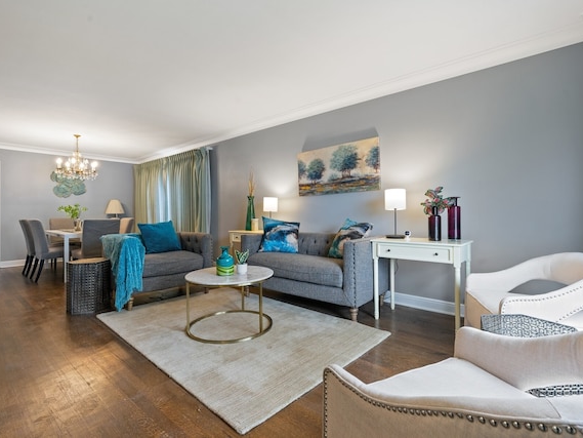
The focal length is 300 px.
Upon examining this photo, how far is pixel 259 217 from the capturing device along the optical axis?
4.70 m

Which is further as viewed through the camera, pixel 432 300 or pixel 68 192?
pixel 68 192

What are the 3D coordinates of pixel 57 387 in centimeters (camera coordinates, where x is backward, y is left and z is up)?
(-174, 134, -96)

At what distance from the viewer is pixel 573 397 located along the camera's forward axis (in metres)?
0.50

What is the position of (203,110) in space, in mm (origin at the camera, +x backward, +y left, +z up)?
(-3986, 1171, 1451)

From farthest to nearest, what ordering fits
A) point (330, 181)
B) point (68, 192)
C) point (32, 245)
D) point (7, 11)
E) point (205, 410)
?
1. point (68, 192)
2. point (32, 245)
3. point (330, 181)
4. point (7, 11)
5. point (205, 410)

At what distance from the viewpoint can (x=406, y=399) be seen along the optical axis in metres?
0.65

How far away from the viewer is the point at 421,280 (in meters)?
3.02

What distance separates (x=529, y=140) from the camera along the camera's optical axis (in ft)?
7.92

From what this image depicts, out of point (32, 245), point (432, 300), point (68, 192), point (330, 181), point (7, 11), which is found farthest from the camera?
point (68, 192)

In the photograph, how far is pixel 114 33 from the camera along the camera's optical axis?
230 cm

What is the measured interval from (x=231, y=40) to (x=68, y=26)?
3.82 feet

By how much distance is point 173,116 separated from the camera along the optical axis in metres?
4.22

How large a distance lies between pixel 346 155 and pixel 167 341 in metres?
2.67

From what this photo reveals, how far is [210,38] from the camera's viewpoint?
2.37 metres

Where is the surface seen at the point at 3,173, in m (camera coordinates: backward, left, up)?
(-5.71, 5.38, 0.85)

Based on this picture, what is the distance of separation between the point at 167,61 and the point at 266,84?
3.25 ft

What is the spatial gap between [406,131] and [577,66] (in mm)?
1353

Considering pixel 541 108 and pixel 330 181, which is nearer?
pixel 541 108

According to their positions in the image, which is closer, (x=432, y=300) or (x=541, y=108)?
(x=541, y=108)

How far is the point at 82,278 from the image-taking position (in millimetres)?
3040

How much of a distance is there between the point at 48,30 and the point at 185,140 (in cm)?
326

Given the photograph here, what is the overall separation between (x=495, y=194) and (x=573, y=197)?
0.51 m
